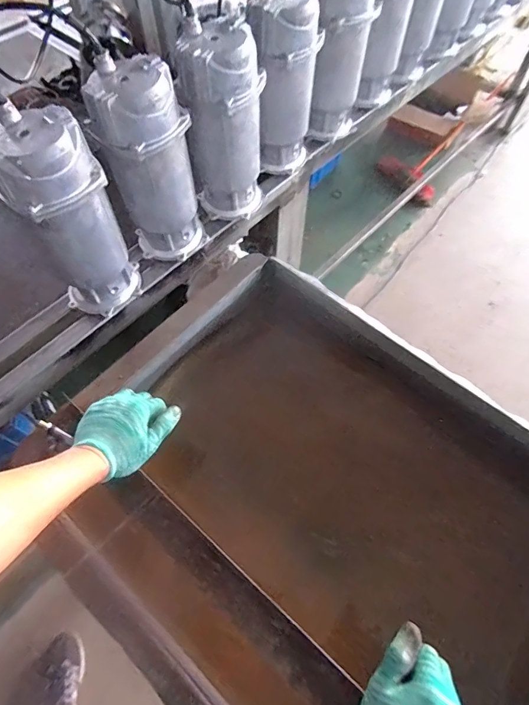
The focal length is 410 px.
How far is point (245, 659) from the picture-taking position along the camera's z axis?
2.144 feet

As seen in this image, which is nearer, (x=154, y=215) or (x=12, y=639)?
(x=154, y=215)

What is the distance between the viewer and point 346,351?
32.36 inches

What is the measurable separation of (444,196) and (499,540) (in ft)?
6.252

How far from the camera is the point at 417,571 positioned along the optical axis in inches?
28.13

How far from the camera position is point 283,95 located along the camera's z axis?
0.764m

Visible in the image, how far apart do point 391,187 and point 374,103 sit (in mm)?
1348

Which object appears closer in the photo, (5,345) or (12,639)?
(5,345)

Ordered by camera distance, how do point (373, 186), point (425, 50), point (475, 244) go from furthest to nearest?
point (373, 186), point (475, 244), point (425, 50)

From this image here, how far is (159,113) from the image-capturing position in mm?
567

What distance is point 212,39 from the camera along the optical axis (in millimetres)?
617

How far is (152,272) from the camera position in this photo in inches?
30.60

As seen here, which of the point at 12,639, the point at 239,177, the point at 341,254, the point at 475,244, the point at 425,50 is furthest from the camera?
the point at 475,244

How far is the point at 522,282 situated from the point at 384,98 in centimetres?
112.1

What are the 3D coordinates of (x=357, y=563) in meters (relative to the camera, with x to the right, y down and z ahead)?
(0.165, 0.377, 0.739)

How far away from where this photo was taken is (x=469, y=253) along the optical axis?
189.8 centimetres

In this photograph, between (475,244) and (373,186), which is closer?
(475,244)

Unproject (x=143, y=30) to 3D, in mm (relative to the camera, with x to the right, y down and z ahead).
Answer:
(-266, -708, 903)

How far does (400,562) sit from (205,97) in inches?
32.92

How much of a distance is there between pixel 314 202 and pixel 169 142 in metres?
1.662

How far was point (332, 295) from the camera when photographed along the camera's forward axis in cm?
79.6

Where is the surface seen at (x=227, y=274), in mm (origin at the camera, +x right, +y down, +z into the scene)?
(-69, -145, 759)

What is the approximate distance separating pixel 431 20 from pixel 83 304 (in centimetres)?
104.5
